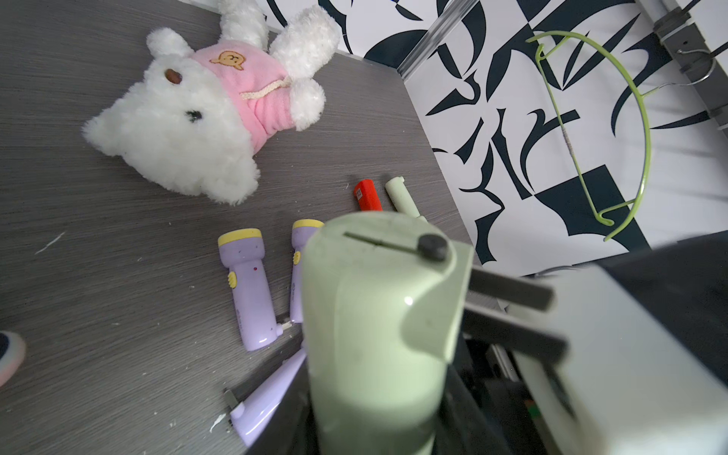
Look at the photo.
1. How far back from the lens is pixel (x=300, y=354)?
Around 29.1 centimeters
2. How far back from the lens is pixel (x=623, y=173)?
Around 49.5 centimeters
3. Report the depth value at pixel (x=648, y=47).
Around 44.6 centimeters
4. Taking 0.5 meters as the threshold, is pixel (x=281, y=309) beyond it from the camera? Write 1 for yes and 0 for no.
0
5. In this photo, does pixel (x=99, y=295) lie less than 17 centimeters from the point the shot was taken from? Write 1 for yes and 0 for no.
0
